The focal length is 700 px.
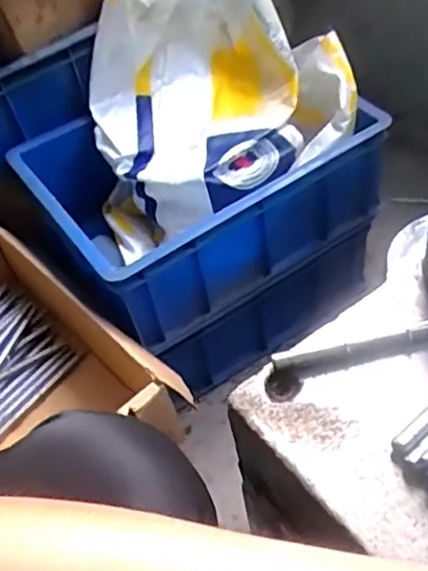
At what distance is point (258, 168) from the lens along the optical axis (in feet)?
2.837

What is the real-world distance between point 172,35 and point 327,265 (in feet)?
1.180

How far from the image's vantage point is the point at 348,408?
42.0 cm

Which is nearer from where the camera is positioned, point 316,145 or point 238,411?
point 238,411

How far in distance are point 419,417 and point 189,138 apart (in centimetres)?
57.1

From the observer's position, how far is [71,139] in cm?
92.6

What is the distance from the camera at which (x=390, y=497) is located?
0.376 m

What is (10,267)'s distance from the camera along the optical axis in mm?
910

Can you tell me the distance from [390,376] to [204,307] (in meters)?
0.440

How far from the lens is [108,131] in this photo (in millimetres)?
938

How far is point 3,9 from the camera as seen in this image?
2.669ft

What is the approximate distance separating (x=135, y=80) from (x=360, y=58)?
1.813 ft

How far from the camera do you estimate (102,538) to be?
28.8 centimetres

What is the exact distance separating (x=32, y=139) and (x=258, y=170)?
297 millimetres

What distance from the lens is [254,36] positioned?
3.017 ft

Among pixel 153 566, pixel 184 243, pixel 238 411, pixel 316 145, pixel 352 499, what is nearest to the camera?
pixel 153 566

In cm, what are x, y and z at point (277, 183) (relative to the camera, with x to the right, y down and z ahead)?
(7.3, -11.6, 80.2)

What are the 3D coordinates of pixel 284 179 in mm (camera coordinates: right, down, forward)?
(81, -122, 809)

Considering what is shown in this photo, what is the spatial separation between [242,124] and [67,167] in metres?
0.242

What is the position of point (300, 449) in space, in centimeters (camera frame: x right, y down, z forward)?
(5.1, 9.7, 40.8)

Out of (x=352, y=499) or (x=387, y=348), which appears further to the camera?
(x=387, y=348)

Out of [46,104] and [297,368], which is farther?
[46,104]

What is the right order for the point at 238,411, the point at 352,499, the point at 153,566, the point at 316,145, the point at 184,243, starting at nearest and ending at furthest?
1. the point at 153,566
2. the point at 352,499
3. the point at 238,411
4. the point at 184,243
5. the point at 316,145
